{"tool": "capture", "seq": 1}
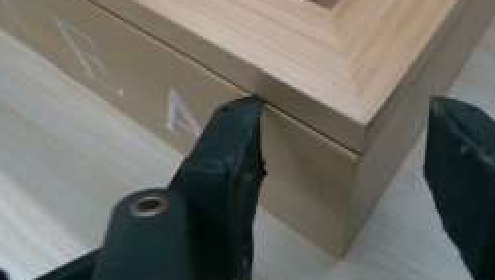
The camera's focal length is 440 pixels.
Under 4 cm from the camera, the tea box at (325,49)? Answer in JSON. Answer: {"estimate": false}
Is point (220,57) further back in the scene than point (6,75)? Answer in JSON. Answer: {"estimate": false}
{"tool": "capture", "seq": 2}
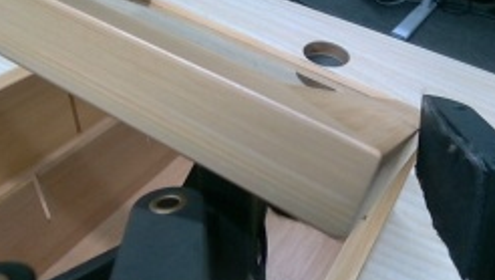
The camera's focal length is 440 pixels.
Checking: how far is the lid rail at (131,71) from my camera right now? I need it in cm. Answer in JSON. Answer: {"estimate_cm": 7.4}
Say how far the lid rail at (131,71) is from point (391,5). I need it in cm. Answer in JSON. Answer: {"estimate_cm": 209.6}
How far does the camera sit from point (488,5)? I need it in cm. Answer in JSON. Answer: {"estimate_cm": 200.7}
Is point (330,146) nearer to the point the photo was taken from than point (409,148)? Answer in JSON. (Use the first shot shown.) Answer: {"estimate": true}
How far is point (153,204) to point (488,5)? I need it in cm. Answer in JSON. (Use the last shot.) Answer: {"estimate_cm": 238.8}
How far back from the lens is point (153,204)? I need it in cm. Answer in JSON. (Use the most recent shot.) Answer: {"estimate_cm": 7.2}
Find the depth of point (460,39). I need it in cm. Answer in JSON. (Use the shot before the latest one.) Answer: {"estimate_cm": 13.9}
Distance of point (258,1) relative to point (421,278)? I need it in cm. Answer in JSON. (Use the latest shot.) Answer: {"estimate_cm": 37.5}
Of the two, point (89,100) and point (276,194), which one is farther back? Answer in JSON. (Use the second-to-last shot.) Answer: {"estimate": "point (89,100)"}
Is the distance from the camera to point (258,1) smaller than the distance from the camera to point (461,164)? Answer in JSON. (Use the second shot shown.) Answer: {"estimate": false}
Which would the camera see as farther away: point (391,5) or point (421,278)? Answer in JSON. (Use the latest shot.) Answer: {"estimate": "point (391,5)"}
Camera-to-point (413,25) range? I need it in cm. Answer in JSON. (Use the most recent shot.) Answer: {"estimate_cm": 172.9}
